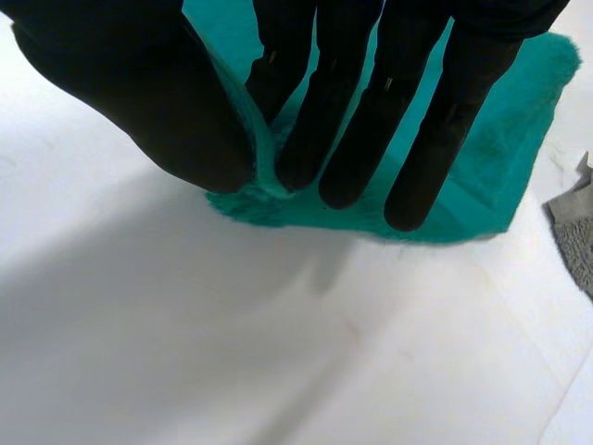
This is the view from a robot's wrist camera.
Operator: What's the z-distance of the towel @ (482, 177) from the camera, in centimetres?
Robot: 26.4 centimeters
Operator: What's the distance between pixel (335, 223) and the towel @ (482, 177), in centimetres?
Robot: 13.4 centimeters
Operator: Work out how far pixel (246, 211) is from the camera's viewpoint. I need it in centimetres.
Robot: 18.2 centimeters
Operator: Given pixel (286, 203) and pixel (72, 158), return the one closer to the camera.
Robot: pixel (72, 158)
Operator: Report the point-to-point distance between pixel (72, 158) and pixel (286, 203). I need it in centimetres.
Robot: 10.1 centimeters
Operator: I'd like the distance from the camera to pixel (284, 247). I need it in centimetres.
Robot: 18.5 centimeters
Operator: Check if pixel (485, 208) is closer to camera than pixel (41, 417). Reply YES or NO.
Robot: NO
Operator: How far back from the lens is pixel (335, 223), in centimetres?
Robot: 20.1 centimeters
